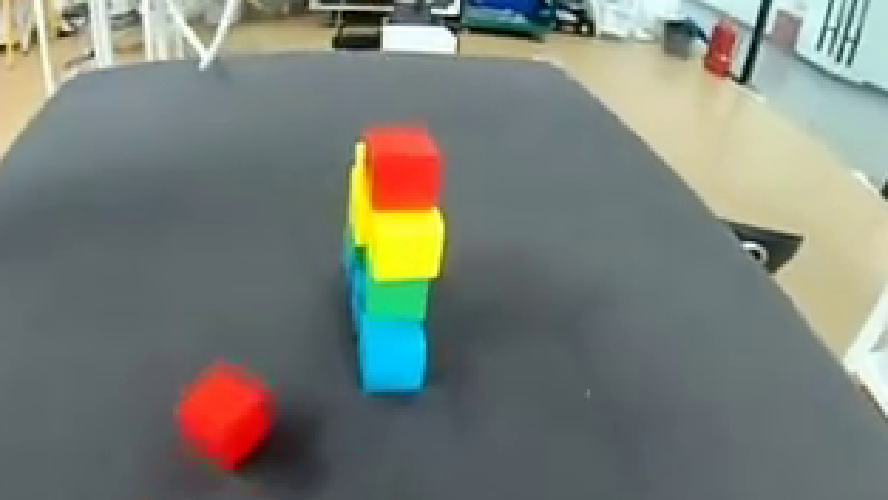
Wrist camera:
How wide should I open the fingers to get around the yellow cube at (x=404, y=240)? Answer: I'd put it at 3.5 cm.
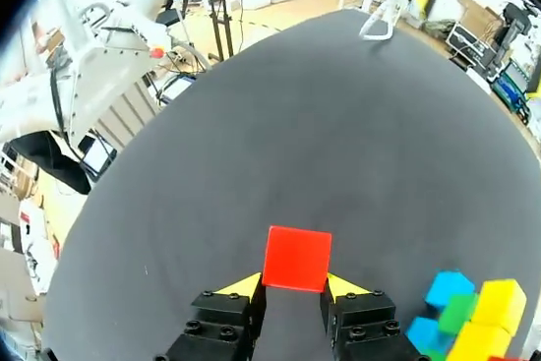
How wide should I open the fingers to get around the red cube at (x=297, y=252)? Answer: I'd put it at 2.8 cm.
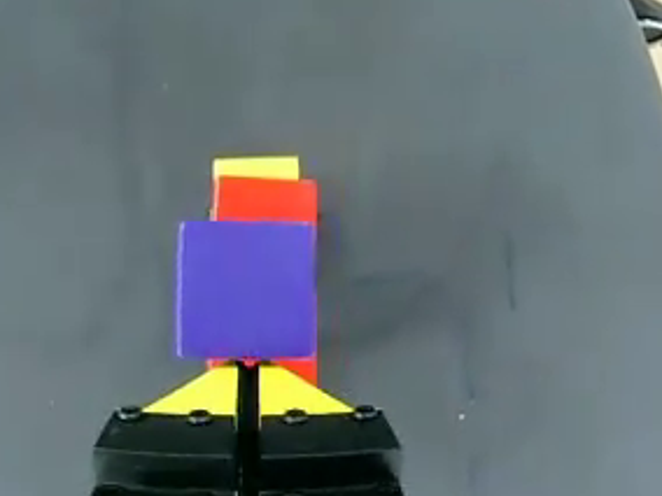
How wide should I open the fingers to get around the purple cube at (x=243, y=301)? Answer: I'd put it at 3.4 cm.
